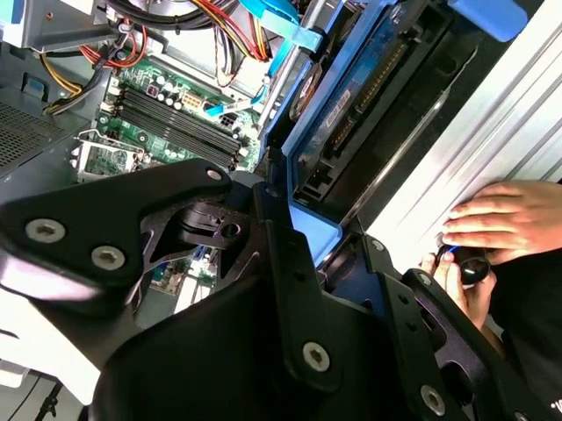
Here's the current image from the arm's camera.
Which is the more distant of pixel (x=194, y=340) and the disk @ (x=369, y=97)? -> The disk @ (x=369, y=97) is the farther one.
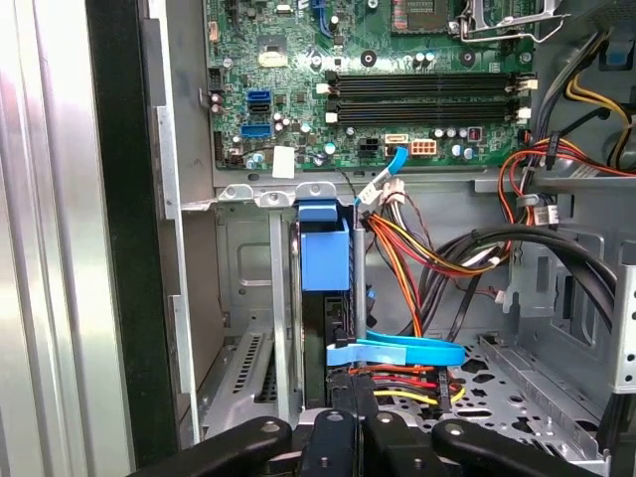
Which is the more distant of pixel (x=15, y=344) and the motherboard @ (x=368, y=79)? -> Pixel (x=15, y=344) is the farther one.
